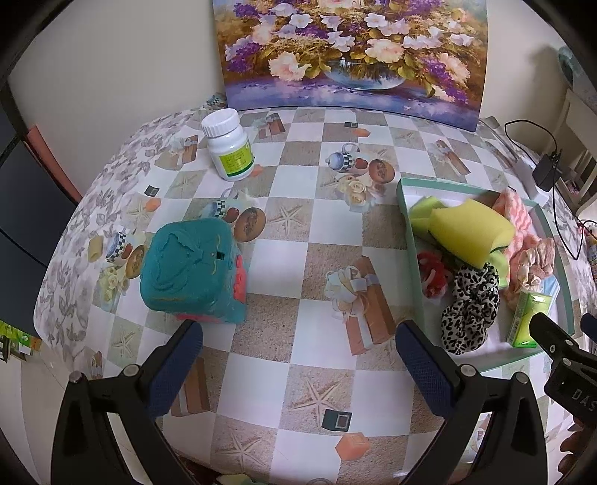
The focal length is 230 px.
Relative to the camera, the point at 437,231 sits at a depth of 0.194 m.
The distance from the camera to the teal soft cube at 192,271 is 0.157 m.
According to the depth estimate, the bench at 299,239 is 0.264 m from the camera.
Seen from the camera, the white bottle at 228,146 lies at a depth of 0.266 m.
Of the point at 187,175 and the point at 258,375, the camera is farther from the point at 187,175.
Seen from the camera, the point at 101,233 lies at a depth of 0.315 m.
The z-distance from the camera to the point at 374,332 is 0.206 m.
